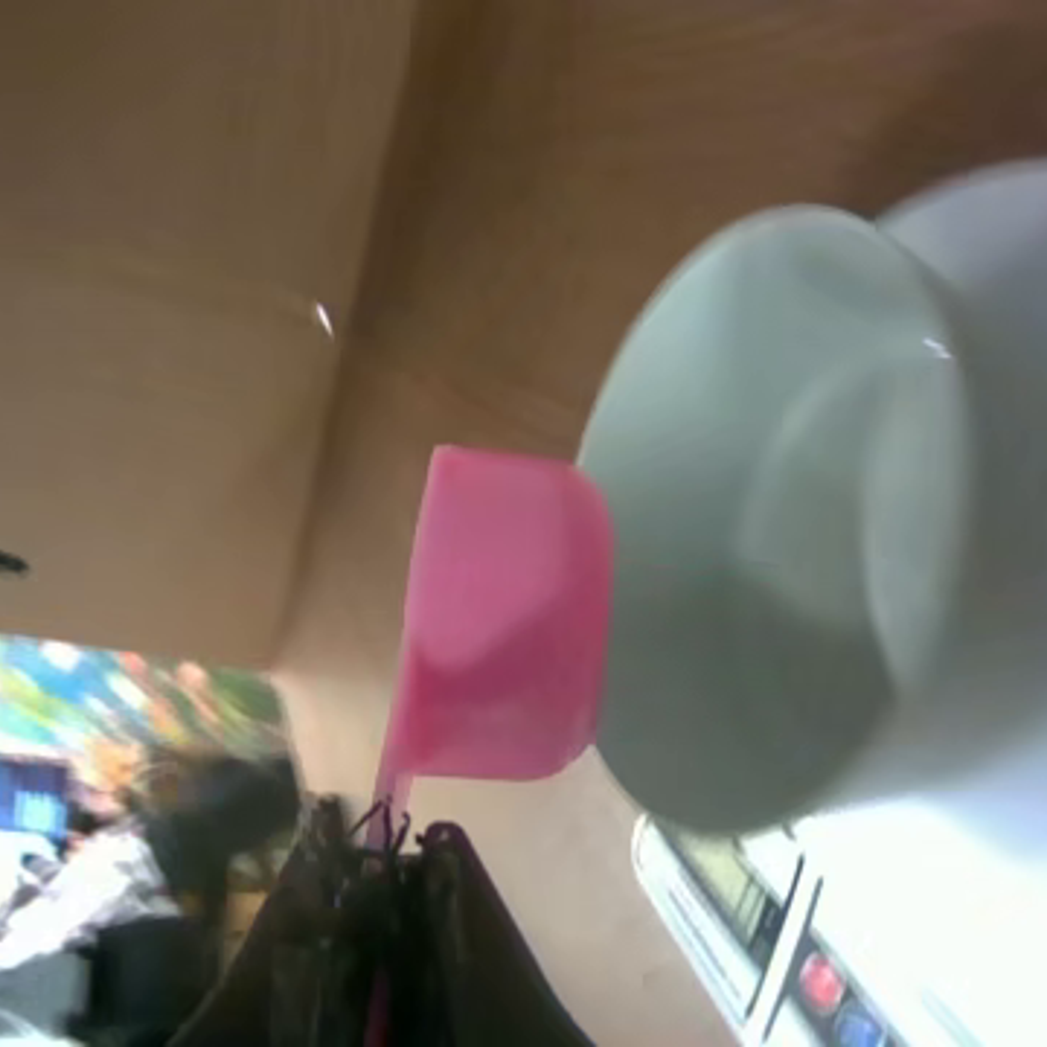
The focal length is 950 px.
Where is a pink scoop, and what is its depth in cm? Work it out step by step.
Position in the image: (510, 556)
Opposite edges: (482, 778), (531, 456)
Size in the image = sqrt((531 - 482)**2 + (778 - 456)**2) = 326 px
Physical size ~ 4.2 cm
Depth = focal length * physical size / size in the image = 950 * 4.2 / 326 = 12.2 cm
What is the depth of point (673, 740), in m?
0.21
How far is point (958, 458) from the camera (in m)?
0.13
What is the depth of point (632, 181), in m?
0.42
